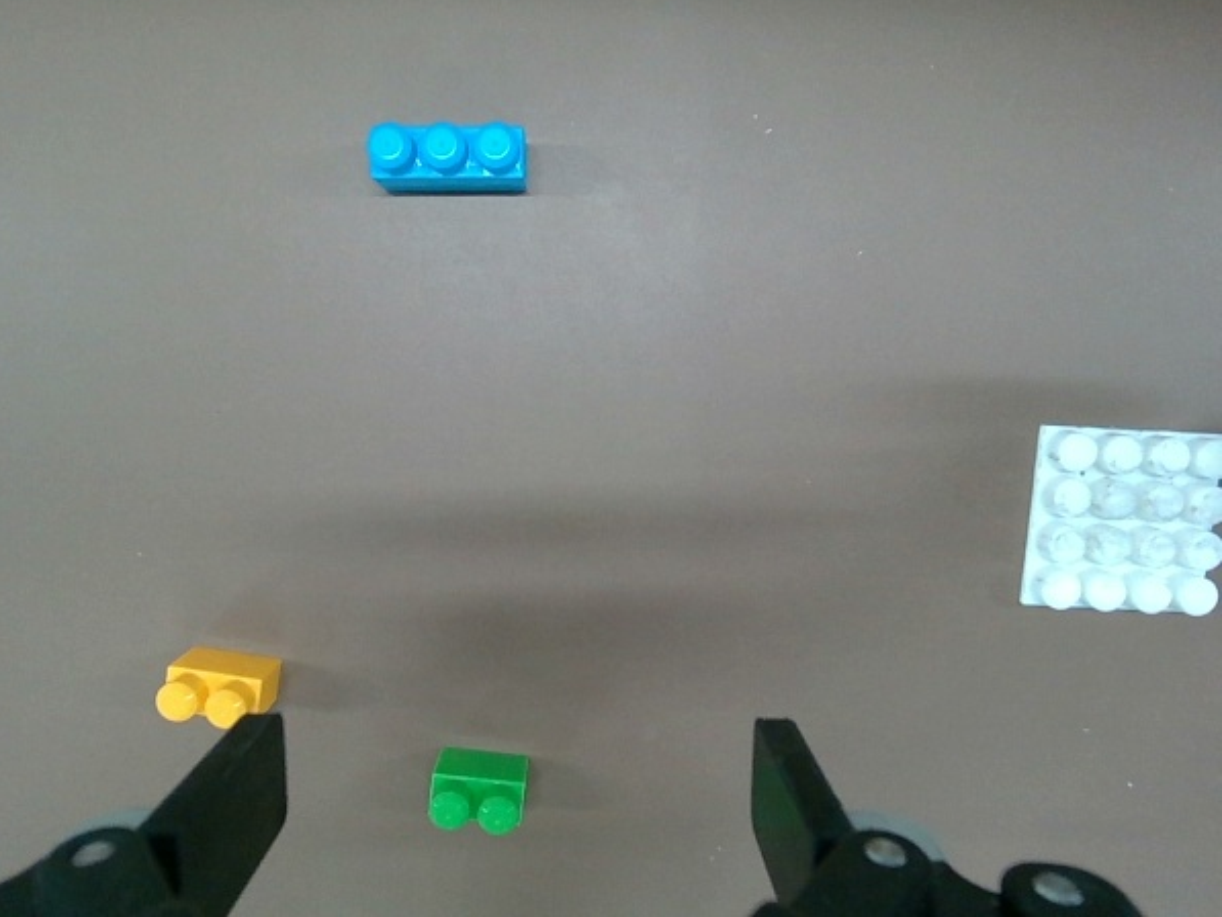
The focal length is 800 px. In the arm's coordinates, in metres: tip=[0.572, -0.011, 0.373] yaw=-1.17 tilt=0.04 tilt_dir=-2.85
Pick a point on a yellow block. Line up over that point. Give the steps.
Yellow block: at (213, 682)
Going straight down, the gripper lands at: (561, 453)
Error right in the picture ≈ -0.231 m
Error up in the picture ≈ -0.140 m
Picture right, in the arm's axes = (cos(yaw), sin(yaw)) = (cos(-1.17), sin(-1.17)) = (0.390, -0.921)
Picture up, in the arm's axes = (-sin(yaw), cos(yaw)) = (0.921, 0.390)
Move = error right × picture right + error up × picture up = -0.231 × (0.390, -0.921) + (-0.140) × (0.921, 0.390) = (-0.219, 0.158) m
Goal = tip + move = (0.572, -0.011) + (-0.219, 0.158) = (0.353, 0.147) m
Length of the move = √((-0.219)² + 0.158²) = 0.270 m
Lined up already (within 0.02 m)? 0.270 ≥ 0.02, so no
